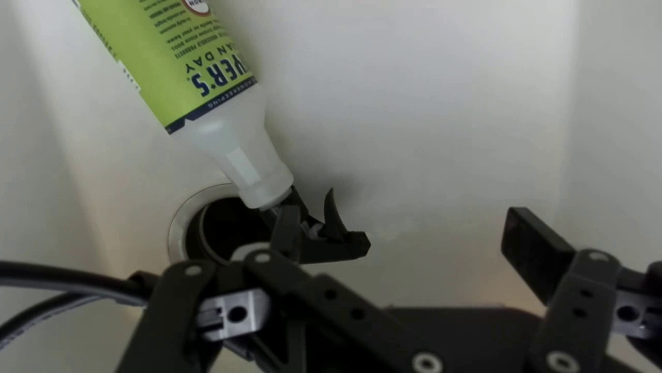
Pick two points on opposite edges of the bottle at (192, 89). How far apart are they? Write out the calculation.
Actual span ≈ 6.3 cm
Edges: (155, 115), (241, 56)
Apparent span = sqrt((241 - 155)^2 + (115 - 56)^2) = 104 px
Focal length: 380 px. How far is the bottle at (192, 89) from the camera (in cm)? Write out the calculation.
Distance = focal length * actual span / apparent span = 380 * 6.3 / 104 = 23.0 cm
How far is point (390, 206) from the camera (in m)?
0.323
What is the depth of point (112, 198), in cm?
30.1
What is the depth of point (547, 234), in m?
0.135
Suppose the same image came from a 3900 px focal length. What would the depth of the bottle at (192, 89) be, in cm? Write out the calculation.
Distance = focal length * actual span / apparent span = 3900 * 6.3 / 104 = 236.2 cm
